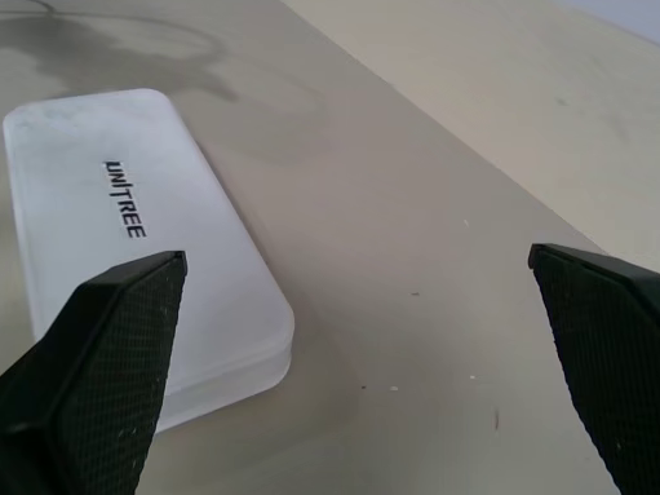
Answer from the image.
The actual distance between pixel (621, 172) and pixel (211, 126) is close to 28.5 centimetres.
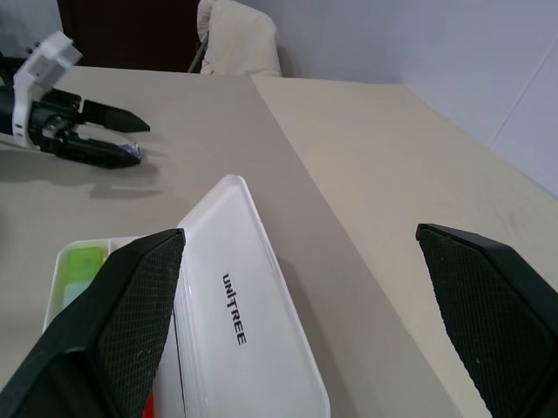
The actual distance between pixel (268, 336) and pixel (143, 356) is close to 13.5 centimetres.
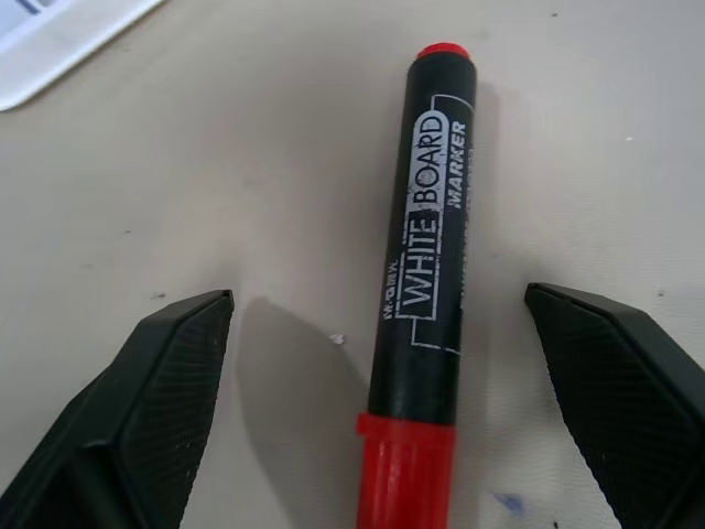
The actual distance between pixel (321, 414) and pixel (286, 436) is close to 0.9 centimetres.
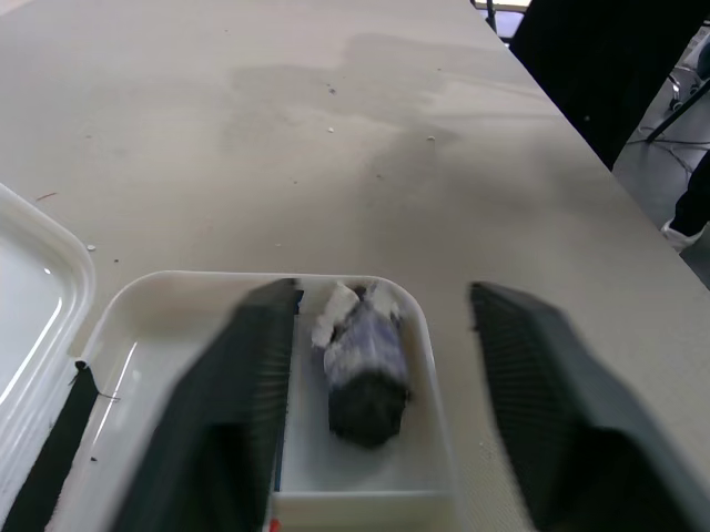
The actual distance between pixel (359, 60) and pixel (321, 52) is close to 3.1 centimetres.
